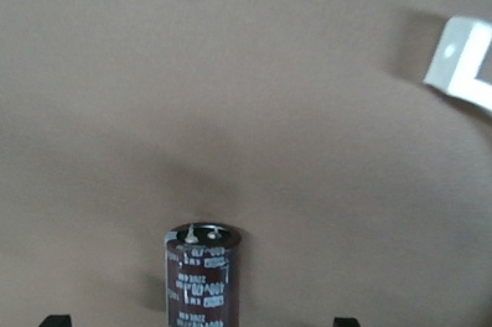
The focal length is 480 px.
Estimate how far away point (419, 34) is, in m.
0.182
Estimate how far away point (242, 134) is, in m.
0.194
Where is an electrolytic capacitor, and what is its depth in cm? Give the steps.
Position in the image: (203, 290)
Edge pixels: (166, 289), (238, 289)
Span in pixels = 238 - 166 = 72 px
Real span ≈ 2.9 cm
Distance from the camera = focal length × real span / span in pixels = 480 × 2.9 / 72 = 19.3 cm
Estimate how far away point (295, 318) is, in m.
0.216
